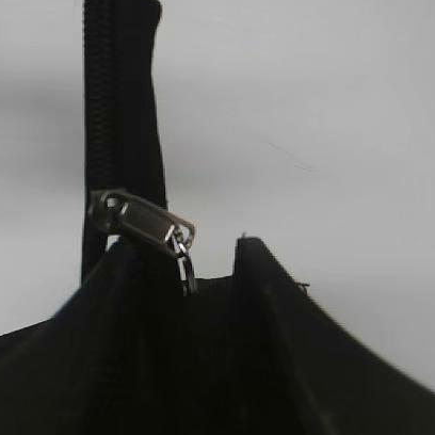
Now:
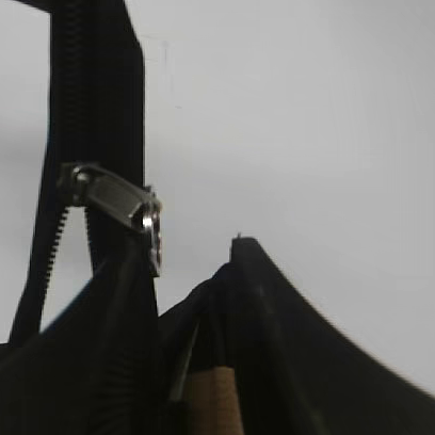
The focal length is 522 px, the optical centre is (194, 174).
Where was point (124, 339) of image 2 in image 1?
on the gripper
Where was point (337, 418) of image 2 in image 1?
on the gripper
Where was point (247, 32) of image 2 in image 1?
out of view
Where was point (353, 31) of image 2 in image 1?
out of view
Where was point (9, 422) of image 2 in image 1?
on the gripper
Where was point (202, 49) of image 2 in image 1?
out of view
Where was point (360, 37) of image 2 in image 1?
out of view
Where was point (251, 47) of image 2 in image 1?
out of view
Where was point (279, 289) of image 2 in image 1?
on the gripper
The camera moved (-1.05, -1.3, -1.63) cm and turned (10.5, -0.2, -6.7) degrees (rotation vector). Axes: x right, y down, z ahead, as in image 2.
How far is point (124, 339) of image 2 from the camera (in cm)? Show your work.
Same point in image 1: it moves with the camera, so can't triangulate
Estimated depth ≈ 8.8 cm
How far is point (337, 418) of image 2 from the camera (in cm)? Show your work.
Same point in image 1: it moves with the camera, so can't triangulate
Estimated depth ≈ 5.9 cm
